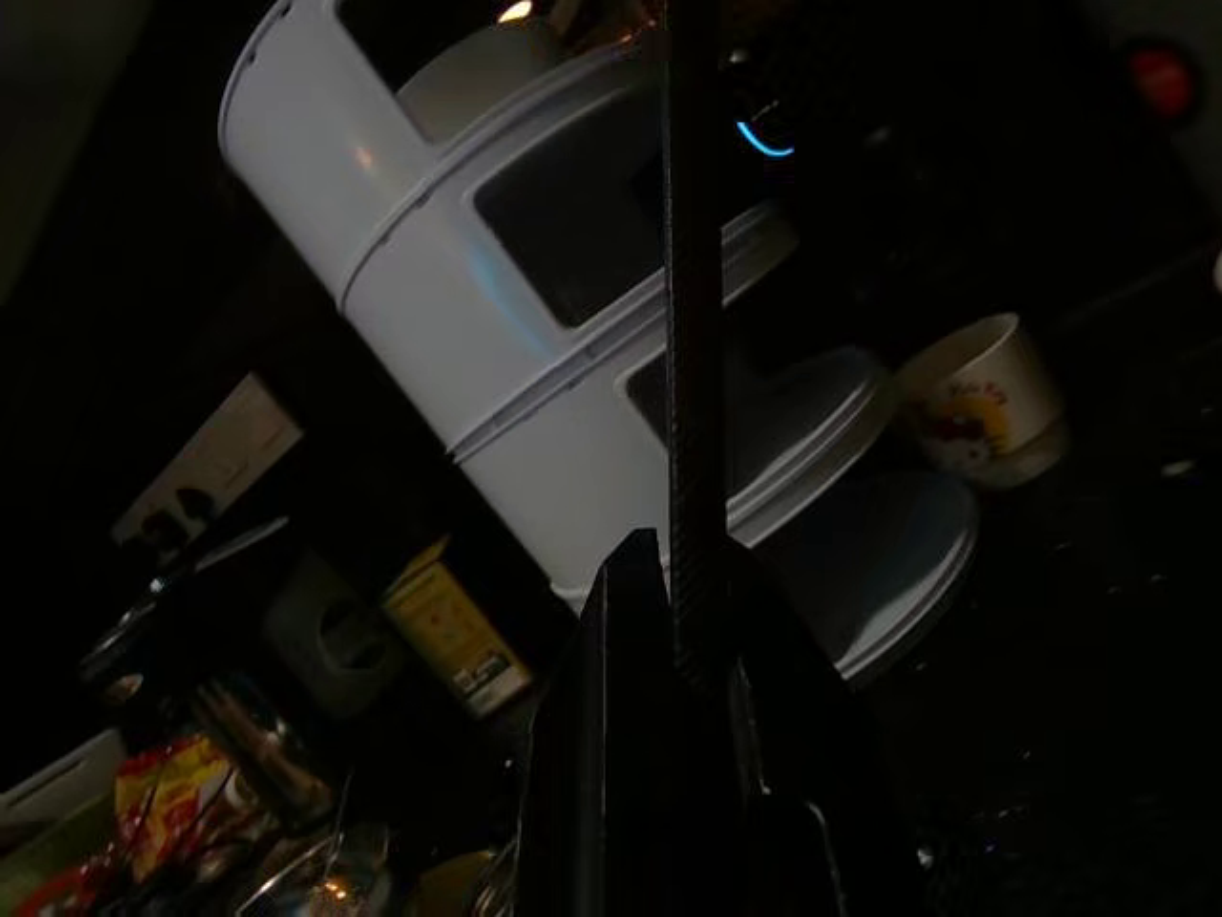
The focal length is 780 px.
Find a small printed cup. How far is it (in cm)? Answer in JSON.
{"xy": [982, 400], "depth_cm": 43.7}
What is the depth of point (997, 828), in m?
0.262
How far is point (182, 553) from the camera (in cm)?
85.5
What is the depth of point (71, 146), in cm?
67.4
